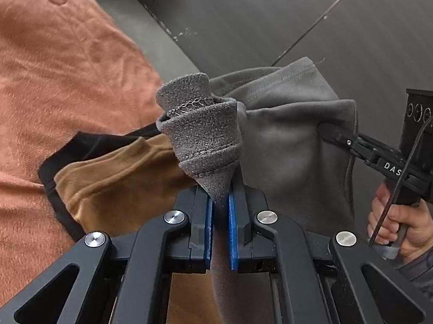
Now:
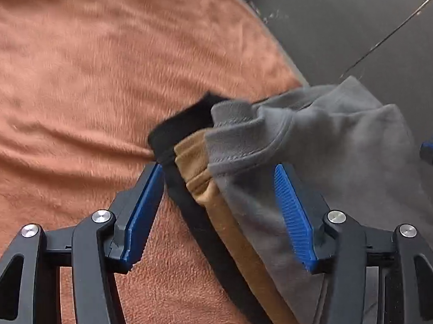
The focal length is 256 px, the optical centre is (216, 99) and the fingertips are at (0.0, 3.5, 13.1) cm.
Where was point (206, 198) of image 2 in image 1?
[80, 216]
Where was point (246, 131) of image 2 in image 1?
[109, 159]
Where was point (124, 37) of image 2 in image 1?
[17, 87]
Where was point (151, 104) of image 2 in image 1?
[40, 145]
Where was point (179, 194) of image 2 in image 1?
[63, 216]
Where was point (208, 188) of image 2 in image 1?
[80, 207]
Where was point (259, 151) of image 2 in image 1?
[118, 173]
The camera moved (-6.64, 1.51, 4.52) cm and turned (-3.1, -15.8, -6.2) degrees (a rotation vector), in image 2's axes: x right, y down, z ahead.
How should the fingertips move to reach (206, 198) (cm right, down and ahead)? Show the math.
Match in image 1: (80, 216)
Lens distortion: too large to triangulate
Depth by eye ≈ 14.8 cm
Right of the camera ≈ -0.6 cm
Down from the camera ≈ 6.1 cm
Offset = (right, down, depth) - fingertips = (-0.6, 6.1, 14.8) - (0.0, 3.5, 13.1) = (-0.6, 2.6, 1.7) cm
Between the fingers? no
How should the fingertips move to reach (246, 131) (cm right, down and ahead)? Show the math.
Match in image 1: (109, 159)
Lens distortion: too large to triangulate
Depth by eye ≈ 15.5 cm
Right of the camera = (x - centre x) × depth / focal length = (246 - 216) × 15.5 / 256 = 1.8 cm
Down from the camera = (y - centre y) × depth / focal length = (131 - 99) × 15.5 / 256 = 1.9 cm
Offset = (right, down, depth) - fingertips = (1.8, 1.9, 15.5) - (0.0, 3.5, 13.1) = (1.8, -1.6, 2.4) cm
Between the fingers? no
